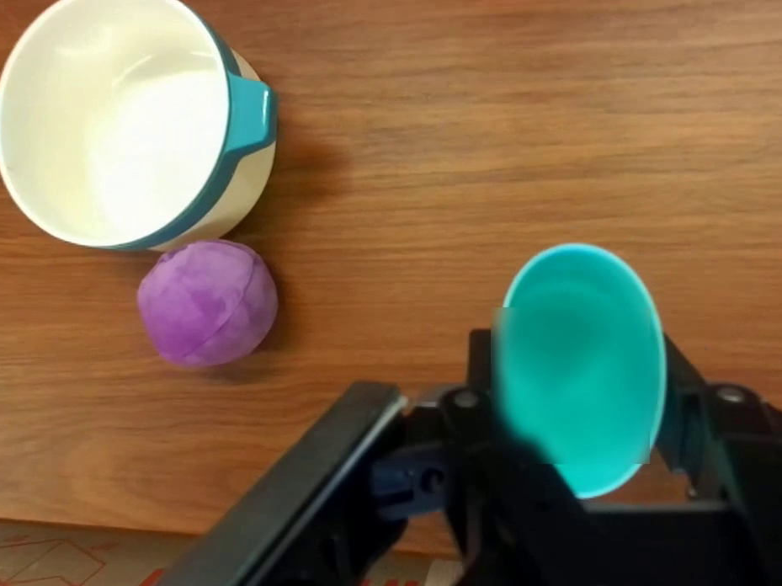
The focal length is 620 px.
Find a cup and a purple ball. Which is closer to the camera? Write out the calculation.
Cup: pixel (123, 125), depth ~ 34.8 cm
Purple ball: pixel (205, 293), depth ~ 28.7 cm
Depths: 28.7 < 34.8
Answer: purple ball
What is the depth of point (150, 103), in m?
0.347
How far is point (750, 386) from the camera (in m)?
0.297
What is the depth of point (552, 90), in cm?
31.6
